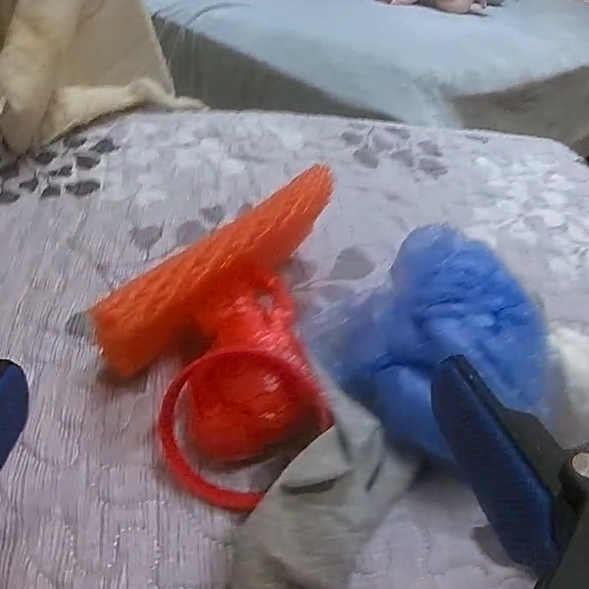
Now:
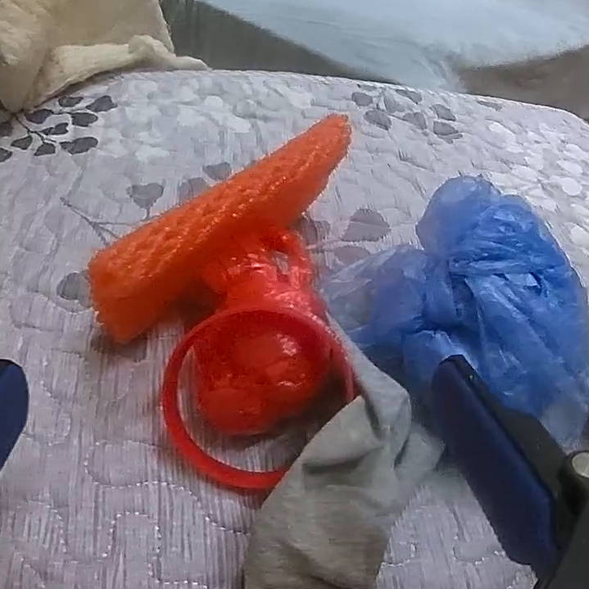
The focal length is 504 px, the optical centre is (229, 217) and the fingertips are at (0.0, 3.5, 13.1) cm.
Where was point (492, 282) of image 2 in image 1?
[450, 323]
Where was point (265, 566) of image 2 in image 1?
[247, 573]
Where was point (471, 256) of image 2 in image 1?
[432, 300]
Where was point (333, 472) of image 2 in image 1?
[308, 492]
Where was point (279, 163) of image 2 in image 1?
[264, 215]
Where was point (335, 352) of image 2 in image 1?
[310, 389]
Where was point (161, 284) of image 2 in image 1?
[159, 327]
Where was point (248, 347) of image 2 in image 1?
[235, 383]
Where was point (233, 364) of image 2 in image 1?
[221, 398]
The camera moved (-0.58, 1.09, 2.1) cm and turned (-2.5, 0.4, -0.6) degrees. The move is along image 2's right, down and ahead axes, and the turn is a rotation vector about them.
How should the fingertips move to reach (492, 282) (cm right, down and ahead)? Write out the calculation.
Same point in image 1: (450, 323)
Lens distortion: too large to triangulate
Estimated depth ≈ 14.7 cm
Right of the camera ≈ 8.5 cm
Down from the camera ≈ 2.1 cm
From the fingertips = (right, down, depth) - fingertips = (8.5, 2.1, 14.7) - (0.0, 3.5, 13.1) = (8.5, -1.4, 1.6) cm
Between the fingers? no
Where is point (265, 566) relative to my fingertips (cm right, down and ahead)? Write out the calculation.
Same point in image 1: (247, 573)
Lens distortion: noticeable, but triangulation still works here
With the camera's turn undone = (247, 573) rotated by (2.5, -0.4, 0.6) degrees = (239, 541)
Shift in x = 239 - 265 = -26 px
Pixels from centre = 239 - 229 = 10 px
Depth = (focal length · move right - pixels from centre · move ahead) / shift = (504 · (-0.58) - 10 · 2.1) / (-26) = (-292.32 - 21) / (-26) = -313.32 / (-26) = 12.1 cm
Right of the camera ≈ 1.0 cm
Down from the camera ≈ 10.2 cm
From the fingertips = (right, down, depth) - fingertips = (1.0, 10.2, 12.1) - (0.0, 3.5, 13.1) = (1.0, 6.7, -1.0) cm
Between the fingers? no
